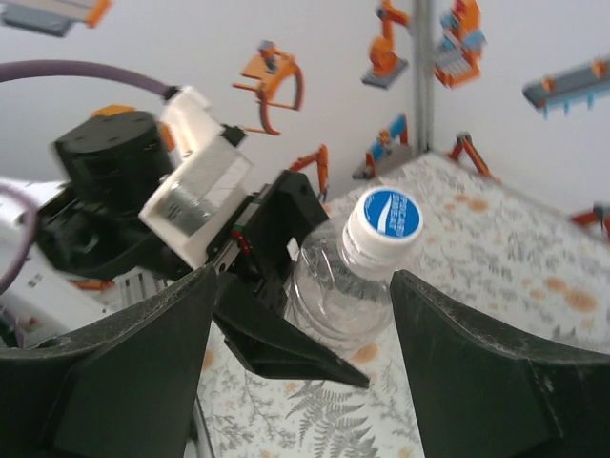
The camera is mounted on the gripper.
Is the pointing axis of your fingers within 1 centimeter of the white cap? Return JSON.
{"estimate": false}

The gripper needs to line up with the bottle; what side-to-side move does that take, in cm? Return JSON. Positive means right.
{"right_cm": 2.1}

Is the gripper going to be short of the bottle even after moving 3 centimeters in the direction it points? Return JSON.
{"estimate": false}

